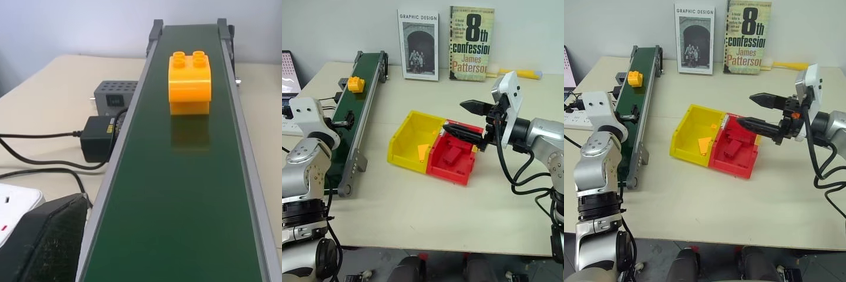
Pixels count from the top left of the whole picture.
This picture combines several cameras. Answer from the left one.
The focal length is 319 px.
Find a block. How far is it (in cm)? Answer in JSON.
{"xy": [190, 82], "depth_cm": 23.8}
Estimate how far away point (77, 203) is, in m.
0.092
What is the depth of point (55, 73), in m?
0.553
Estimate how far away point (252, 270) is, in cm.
14.3
